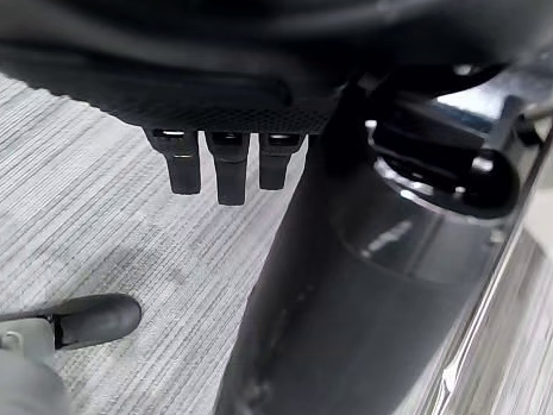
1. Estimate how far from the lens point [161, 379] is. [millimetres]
573 mm
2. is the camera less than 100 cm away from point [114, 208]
Yes
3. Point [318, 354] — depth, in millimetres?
66 mm
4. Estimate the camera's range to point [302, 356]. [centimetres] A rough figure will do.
7 cm
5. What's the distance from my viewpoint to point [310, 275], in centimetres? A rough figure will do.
6 cm
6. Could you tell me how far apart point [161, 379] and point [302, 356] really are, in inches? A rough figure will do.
23 in
